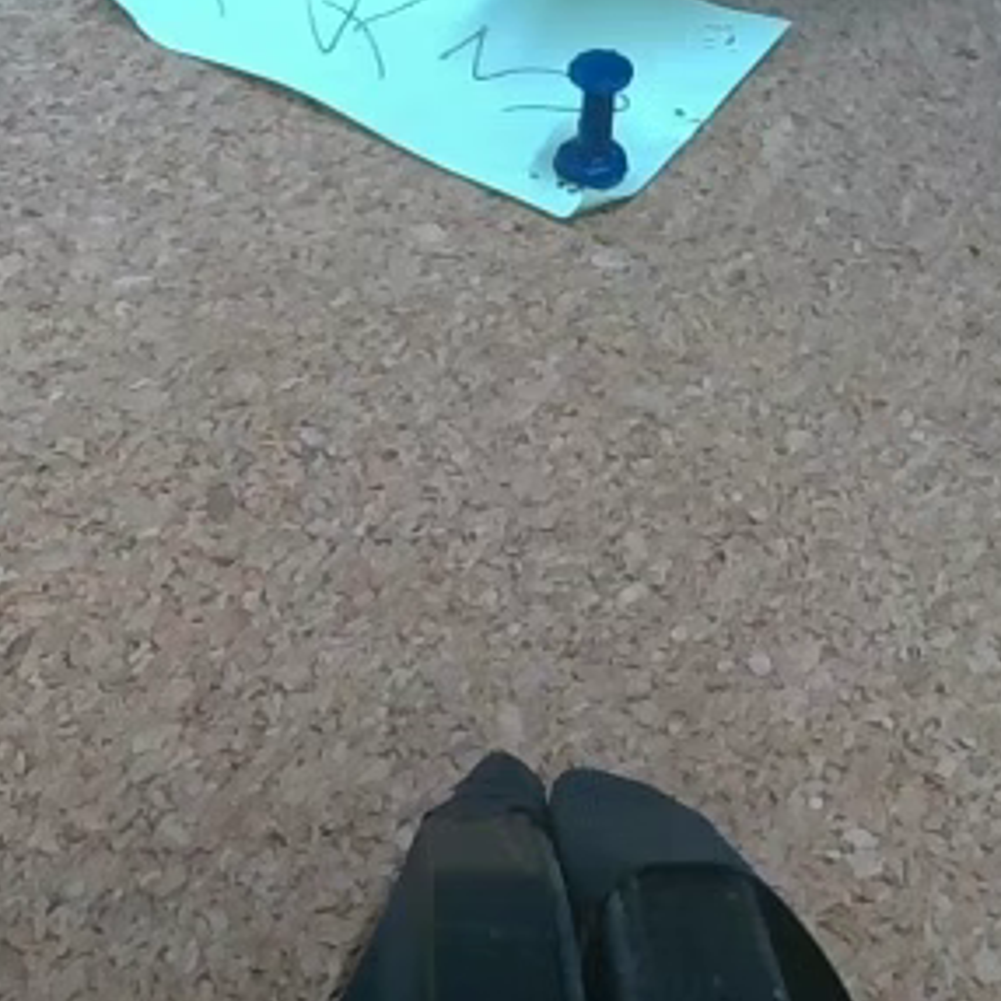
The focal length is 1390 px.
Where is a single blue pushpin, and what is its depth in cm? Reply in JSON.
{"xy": [593, 131], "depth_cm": 14.4}
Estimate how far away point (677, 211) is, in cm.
14.7
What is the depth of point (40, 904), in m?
0.099
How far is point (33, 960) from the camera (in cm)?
9.7
